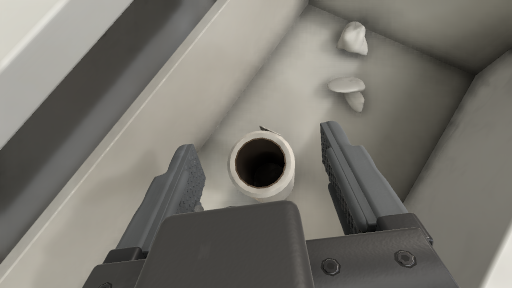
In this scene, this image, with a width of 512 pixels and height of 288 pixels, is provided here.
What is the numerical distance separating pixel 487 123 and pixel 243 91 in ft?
0.810

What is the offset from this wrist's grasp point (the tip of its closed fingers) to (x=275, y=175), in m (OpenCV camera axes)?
(0.021, 0.032, 0.140)

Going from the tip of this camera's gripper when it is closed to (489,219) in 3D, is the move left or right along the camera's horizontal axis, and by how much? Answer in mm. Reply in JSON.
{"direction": "right", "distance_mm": 126}

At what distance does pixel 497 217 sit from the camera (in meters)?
0.135

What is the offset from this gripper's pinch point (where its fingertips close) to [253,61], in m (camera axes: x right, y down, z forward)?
(-0.005, -0.106, 0.154)

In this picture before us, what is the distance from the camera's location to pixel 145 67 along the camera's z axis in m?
0.447

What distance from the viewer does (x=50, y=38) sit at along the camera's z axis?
2.94 inches

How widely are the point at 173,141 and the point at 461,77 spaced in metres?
0.338

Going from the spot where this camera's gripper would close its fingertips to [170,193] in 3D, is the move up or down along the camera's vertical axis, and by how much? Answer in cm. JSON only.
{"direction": "down", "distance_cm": 1.8}

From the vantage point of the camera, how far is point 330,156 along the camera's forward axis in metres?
0.119

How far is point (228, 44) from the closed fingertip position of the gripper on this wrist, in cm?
13.9

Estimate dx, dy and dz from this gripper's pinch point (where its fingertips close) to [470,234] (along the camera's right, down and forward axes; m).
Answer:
(0.122, 0.047, -0.012)

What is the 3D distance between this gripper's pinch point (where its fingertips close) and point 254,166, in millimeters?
126

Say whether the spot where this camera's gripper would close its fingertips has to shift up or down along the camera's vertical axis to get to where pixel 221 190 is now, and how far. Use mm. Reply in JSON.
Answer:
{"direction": "down", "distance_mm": 50}

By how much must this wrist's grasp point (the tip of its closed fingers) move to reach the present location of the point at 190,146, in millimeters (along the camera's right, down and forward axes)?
(-41, -4, -7)

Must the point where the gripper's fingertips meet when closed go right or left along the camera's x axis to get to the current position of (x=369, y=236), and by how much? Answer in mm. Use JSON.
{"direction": "right", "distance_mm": 28}

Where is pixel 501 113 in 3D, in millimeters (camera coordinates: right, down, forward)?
(188, -23, 194)

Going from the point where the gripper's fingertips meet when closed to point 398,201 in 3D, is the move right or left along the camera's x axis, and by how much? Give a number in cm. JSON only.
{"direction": "right", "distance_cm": 4.8}

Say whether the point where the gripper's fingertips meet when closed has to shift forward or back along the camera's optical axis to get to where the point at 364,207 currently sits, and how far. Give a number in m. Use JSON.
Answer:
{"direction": "back", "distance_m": 0.069}

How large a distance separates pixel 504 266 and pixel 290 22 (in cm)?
32.1
